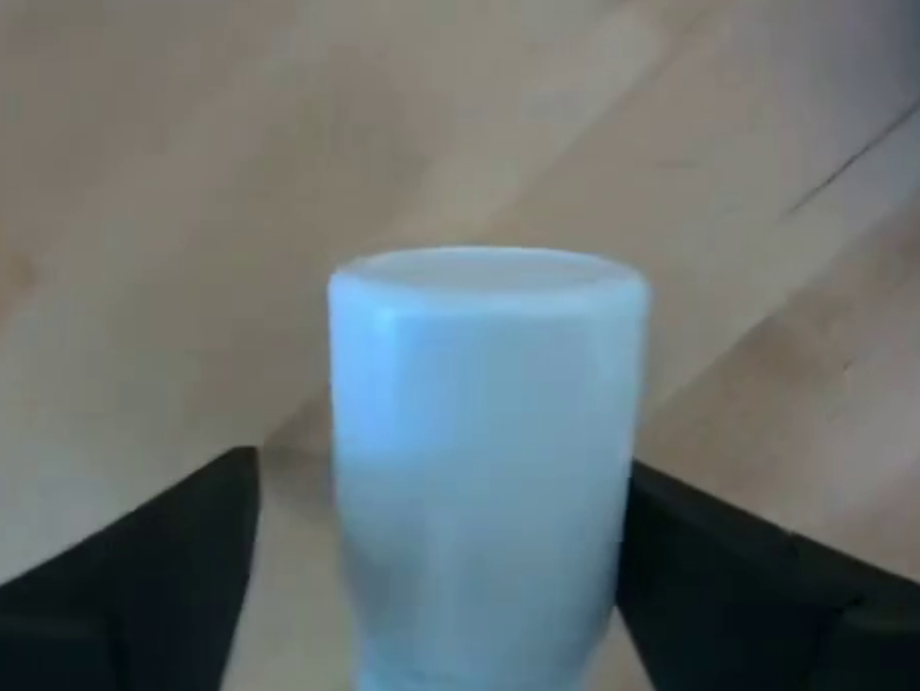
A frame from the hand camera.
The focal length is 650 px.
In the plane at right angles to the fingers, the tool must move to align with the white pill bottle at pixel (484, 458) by 0 cm right and 2 cm up.
